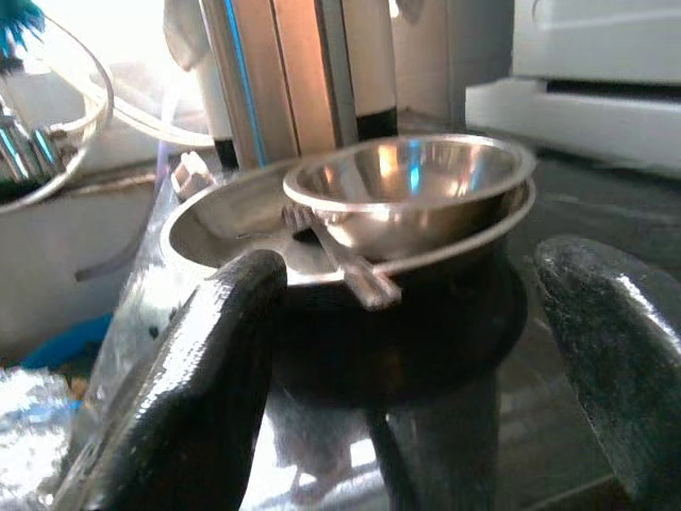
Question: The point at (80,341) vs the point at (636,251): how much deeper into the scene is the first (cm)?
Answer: It's 31.1 cm farther away.

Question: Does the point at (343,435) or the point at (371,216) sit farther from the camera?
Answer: The point at (371,216), I'd say.

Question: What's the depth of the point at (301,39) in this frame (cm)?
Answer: That's 32.1 cm.

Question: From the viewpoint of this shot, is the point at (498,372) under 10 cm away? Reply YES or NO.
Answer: NO

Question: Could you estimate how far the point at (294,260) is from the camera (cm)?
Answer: About 23.3 cm.

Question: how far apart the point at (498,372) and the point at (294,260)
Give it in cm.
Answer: It comes to 12.1 cm.

